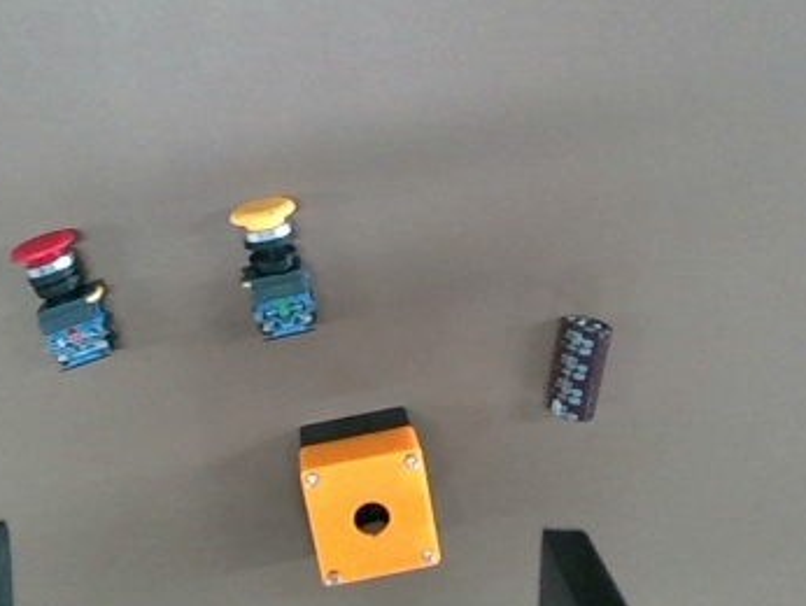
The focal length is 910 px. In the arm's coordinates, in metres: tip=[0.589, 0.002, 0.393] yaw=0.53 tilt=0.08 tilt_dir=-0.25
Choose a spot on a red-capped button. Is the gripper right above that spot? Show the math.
Red-capped button: at (59, 292)
Where the gripper would land: (282, 217)
Error right in the image ≈ -0.131 m
Error up in the image ≈ -0.043 m
Image right, in the arm's axes = (cos(yaw), sin(yaw)) = (cos(0.53), sin(0.53)) = (0.863, 0.506)
Image up, in the arm's axes = (-sin(yaw), cos(yaw)) = (-0.506, 0.863)
Move = error right × image right + error up × image up = -0.131 × (0.863, 0.506) + (-0.043) × (-0.506, 0.863) = (-0.091, -0.103) m
New position = tip + move = (0.589, 0.002) + (-0.091, -0.103) = (0.498, -0.101) m
Distance to move = √((-0.091)² + (-0.103)²) = 0.137 m
Lined up (within 0.02 m)? 0.137 ≥ 0.02, so no
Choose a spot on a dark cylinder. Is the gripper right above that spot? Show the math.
Dark cylinder: at (578, 367)
Where the gripper would land: (282, 217)
Error right in the image ≈ 0.182 m
Error up in the image ≈ -0.100 m
Image right, in the arm's axes = (cos(yaw), sin(yaw)) = (cos(0.53), sin(0.53)) = (0.863, 0.506)
Image up, in the arm's axes = (-sin(yaw), cos(yaw)) = (-0.506, 0.863)
Move = error right × image right + error up × image up = 0.182 × (0.863, 0.506) + (-0.100) × (-0.506, 0.863) = (0.208, 0.006) m
New position = tip + move = (0.589, 0.002) + (0.208, 0.006) = (0.797, 0.008) m
Distance to move = √(0.208² + 0.006²) = 0.208 m
Lined up (within 0.02 m)? 0.208 ≥ 0.02, so no
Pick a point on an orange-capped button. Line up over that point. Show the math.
Orange-capped button: at (273, 264)
Where the gripper would land: (282, 217)
Error right in the image ≈ -0.006 m
Error up in the image ≈ -0.029 m
Image right, in the arm's axes = (cos(yaw), sin(yaw)) = (cos(0.53), sin(0.53)) = (0.863, 0.506)
Image up, in the arm's axes = (-sin(yaw), cos(yaw)) = (-0.506, 0.863)
Move = error right × image right + error up × image up = -0.006 × (0.863, 0.506) + (-0.029) × (-0.506, 0.863) = (0.009, -0.028) m
New position = tip + move = (0.589, 0.002) + (0.009, -0.028) = (0.598, -0.026) m
Distance to move = √(0.009² + (-0.028)²) = 0.029 m
Lined up to begin with (within 0.02 m)? 0.029 ≥ 0.02, so no
